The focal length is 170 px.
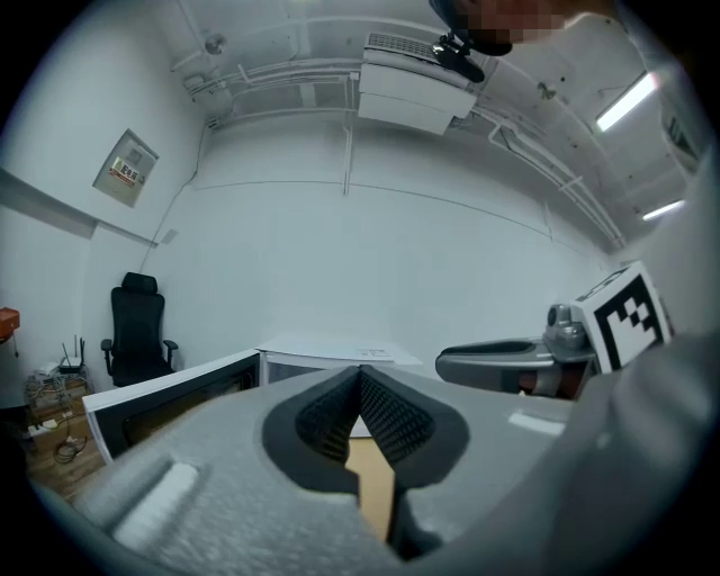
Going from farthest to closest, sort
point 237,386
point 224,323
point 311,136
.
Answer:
point 311,136
point 224,323
point 237,386

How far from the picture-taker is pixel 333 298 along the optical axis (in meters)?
1.21

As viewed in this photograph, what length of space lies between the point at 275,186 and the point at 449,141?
6.507 ft

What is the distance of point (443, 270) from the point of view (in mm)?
1297

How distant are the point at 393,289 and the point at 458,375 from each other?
3.751 feet

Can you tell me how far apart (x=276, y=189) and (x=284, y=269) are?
731 millimetres

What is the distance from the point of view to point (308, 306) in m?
1.19

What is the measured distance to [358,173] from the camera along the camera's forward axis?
1.35 metres

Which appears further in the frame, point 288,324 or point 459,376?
point 288,324

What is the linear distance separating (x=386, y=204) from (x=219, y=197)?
1557 millimetres

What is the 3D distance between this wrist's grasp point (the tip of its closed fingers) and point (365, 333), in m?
1.14

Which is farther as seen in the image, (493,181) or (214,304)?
(493,181)

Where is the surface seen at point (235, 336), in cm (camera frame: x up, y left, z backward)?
(-43.0, 96.3, -111.4)

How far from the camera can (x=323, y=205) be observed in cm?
129.0

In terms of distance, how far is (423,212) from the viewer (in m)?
1.35

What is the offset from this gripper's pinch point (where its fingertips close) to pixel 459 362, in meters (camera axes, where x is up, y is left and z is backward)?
(-0.013, -0.073, -0.008)

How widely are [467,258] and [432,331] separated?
27.86 inches

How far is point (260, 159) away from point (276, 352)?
5.992 feet

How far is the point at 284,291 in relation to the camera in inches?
46.79

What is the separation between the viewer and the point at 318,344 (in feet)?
1.66

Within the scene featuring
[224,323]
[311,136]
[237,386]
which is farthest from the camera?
[311,136]

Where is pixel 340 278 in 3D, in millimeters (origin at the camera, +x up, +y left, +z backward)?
(25, 141, -1231)

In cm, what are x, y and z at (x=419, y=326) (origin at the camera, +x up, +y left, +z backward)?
(-34.4, -45.4, -122.9)

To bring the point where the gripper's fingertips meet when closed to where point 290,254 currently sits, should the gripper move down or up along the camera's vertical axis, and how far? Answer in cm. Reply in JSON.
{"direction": "up", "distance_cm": 25.9}

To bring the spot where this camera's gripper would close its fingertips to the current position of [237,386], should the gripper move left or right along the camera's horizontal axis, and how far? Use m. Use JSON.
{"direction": "left", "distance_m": 0.261}

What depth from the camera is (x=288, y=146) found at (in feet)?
4.38

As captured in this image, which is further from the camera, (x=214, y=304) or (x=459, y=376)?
(x=214, y=304)
